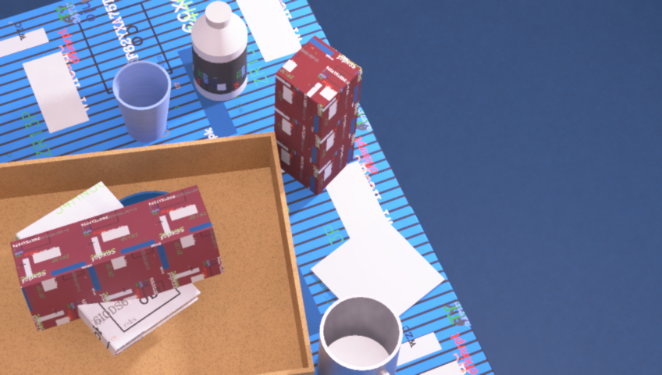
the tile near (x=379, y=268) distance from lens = 1.91 m
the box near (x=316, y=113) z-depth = 1.81 m
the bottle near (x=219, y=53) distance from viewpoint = 1.93 m
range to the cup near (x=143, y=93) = 1.97 m
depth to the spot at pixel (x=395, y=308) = 1.89 m
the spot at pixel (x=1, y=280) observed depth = 1.88 m
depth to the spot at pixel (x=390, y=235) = 1.93 m
